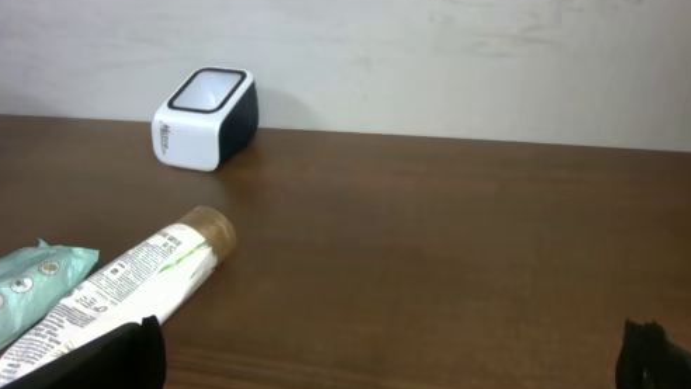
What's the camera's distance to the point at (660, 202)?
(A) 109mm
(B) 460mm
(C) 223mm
B
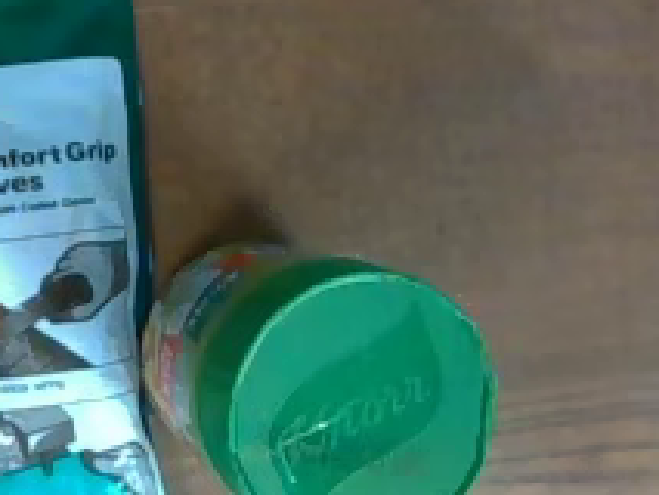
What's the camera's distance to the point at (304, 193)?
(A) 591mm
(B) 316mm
B
